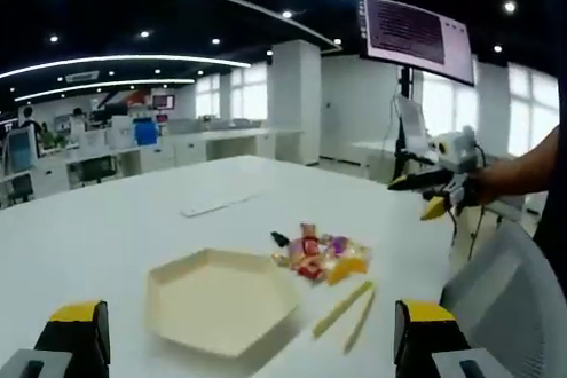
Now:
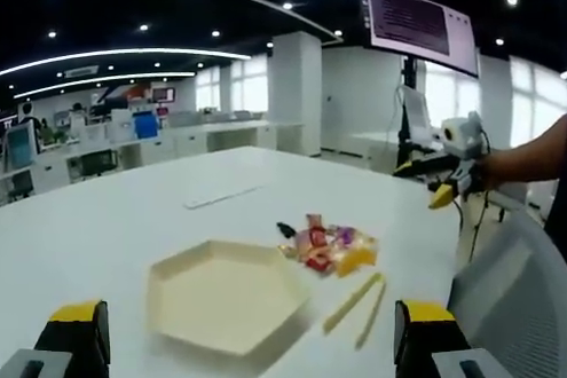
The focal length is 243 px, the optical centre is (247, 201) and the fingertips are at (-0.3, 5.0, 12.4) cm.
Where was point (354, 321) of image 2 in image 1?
[344, 327]
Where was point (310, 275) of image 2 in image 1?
[302, 283]
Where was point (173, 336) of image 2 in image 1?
[171, 338]
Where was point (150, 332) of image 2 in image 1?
[149, 334]
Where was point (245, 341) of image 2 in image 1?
[238, 344]
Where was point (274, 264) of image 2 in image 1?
[267, 271]
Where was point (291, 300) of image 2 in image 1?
[282, 306]
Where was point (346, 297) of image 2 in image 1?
[336, 304]
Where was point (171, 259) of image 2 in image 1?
[169, 265]
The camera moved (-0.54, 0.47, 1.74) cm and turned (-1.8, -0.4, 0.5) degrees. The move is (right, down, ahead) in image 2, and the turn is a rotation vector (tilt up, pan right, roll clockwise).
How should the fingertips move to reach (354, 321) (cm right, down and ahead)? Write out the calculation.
Same point in image 1: (344, 327)
Lens distortion: too large to triangulate
Estimated depth ≈ 25.8 cm
Right of the camera ≈ 13.7 cm
Down from the camera ≈ 15.3 cm
Offset = (right, down, depth) - fingertips = (13.7, 15.3, 25.8) - (-0.3, 5.0, 12.4) = (14.0, 10.3, 13.4) cm
Between the fingers? no
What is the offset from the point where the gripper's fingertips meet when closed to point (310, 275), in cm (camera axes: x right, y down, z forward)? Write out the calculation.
Same point in image 1: (302, 283)
Lens distortion: small
Corrected for the turn = (302, 283) rotated by (1.8, 0.4, -0.5) degrees = (304, 274)
Parallax in x = 304 - 310 = -6 px, too small to triangulate
Estimated depth ≈ 35.5 cm
Right of the camera ≈ 9.9 cm
Down from the camera ≈ 11.5 cm
Offset = (right, down, depth) - fingertips = (9.9, 11.5, 35.5) - (-0.3, 5.0, 12.4) = (10.2, 6.5, 23.1) cm
Between the fingers? no
